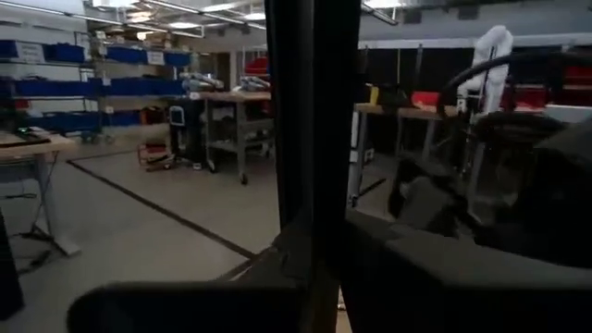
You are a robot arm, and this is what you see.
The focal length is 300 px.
the spot at column 370, row 101 depth estimate - 2.75 meters.
3D dist the spot at column 370, row 101 to the spot at column 213, row 69 - 3.28 meters.
nearest pick (the spot at column 378, row 75, the spot at column 190, row 201) - The spot at column 190, row 201.
the spot at column 243, row 117 depth from viewpoint - 3.56 meters.
the spot at column 213, row 69 range from camera - 5.04 meters.
further back: the spot at column 158, row 149 or the spot at column 123, row 191 - The spot at column 158, row 149.
